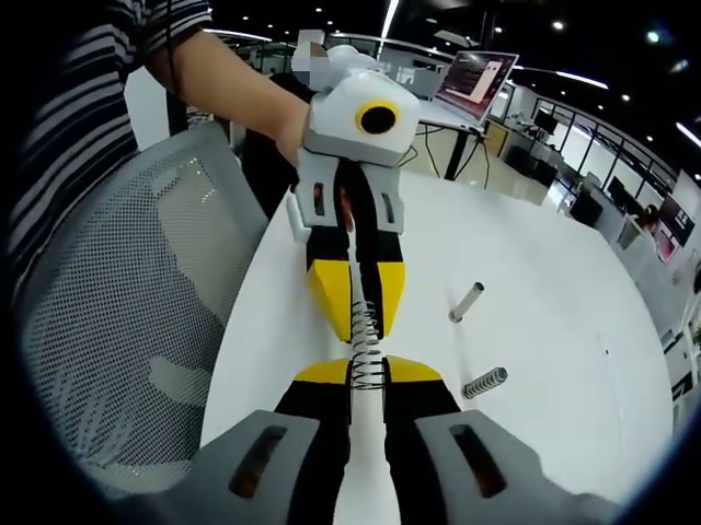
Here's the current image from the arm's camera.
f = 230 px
Okay, pixel x=239, y=86 versus pixel x=437, y=182: which one's closer to the camera?
Answer:
pixel x=239, y=86
Checking: how far is pixel x=437, y=182 from pixel x=375, y=195?
Answer:
approx. 16.5 in
I want to know how far pixel x=422, y=70 is from the camera.
Answer:
approx. 146.4 in
Pixel x=535, y=401 closer than pixel x=208, y=123? (yes/no)
Answer:
yes
Tell me the distance from the viewpoint to pixel x=375, y=195.
Answer:
approx. 6.4 in
What's the camera depth reading for pixel x=164, y=236?
Answer:
approx. 6.7 in
